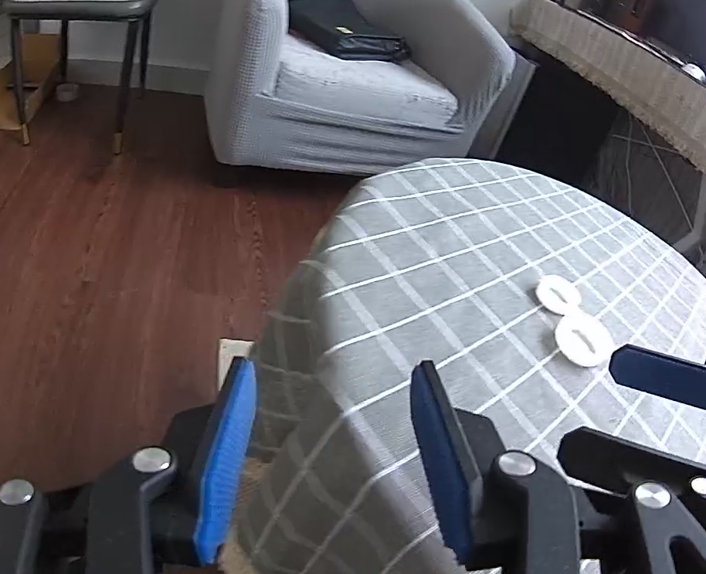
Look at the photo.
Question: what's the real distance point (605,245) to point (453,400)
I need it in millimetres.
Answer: Approx. 283 mm

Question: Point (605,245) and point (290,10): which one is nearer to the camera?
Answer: Point (605,245)

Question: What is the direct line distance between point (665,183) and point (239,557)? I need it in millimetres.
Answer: Approx. 1687 mm

